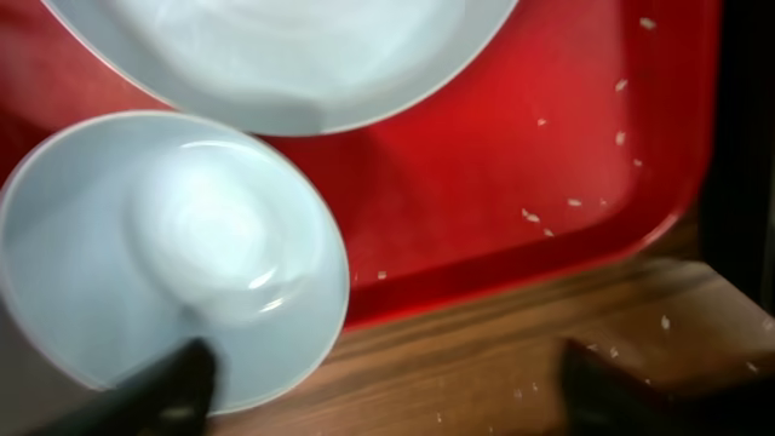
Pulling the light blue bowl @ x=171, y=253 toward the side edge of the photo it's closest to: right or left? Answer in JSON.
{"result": "left"}
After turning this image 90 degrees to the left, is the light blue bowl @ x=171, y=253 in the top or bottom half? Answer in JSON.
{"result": "bottom"}
